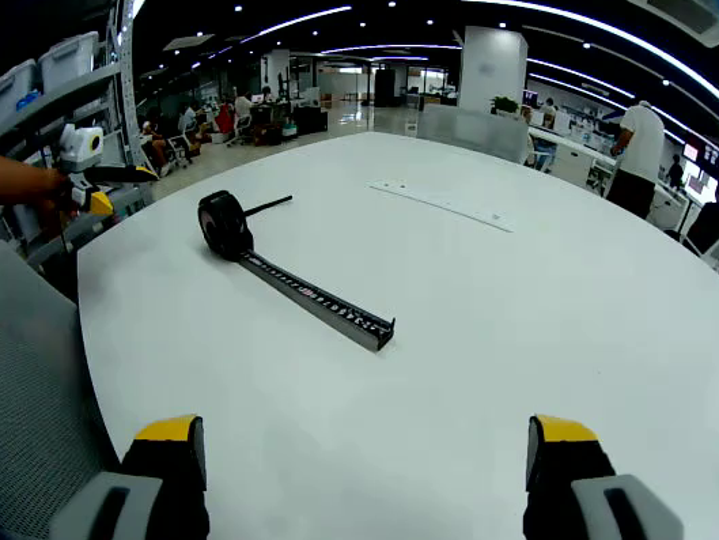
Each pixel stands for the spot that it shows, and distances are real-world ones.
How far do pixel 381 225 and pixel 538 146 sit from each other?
2759 millimetres

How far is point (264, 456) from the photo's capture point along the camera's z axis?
6.78 inches

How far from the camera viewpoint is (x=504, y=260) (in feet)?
1.236

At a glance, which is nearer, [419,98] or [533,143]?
[533,143]

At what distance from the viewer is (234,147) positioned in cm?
437.3

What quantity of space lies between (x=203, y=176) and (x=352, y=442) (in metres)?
3.820

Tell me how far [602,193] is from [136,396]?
3438 mm

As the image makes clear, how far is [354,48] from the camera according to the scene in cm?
497.9

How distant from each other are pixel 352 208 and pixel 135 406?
0.440 meters

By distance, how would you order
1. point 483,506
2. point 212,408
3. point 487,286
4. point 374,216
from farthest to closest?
point 374,216 → point 487,286 → point 212,408 → point 483,506

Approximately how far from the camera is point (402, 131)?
15.654 feet

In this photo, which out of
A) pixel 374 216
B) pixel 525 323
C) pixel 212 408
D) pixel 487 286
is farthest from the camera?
pixel 374 216

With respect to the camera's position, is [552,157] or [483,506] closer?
[483,506]

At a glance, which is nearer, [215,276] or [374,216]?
[215,276]

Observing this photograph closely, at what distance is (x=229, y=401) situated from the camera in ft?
0.681

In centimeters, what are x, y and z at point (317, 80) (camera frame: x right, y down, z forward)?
(-92.7, -409.3, 520.2)

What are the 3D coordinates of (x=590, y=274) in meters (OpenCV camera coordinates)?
(0.373, 0.001, 0.355)

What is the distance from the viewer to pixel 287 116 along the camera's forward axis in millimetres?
4444

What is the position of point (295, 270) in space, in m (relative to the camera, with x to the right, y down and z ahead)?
(-0.080, 0.000, 0.357)

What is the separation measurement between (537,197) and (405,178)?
0.342 m

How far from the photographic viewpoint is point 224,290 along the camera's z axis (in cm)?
32.4

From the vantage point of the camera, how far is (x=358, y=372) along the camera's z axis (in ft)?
0.781

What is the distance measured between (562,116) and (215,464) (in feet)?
17.957
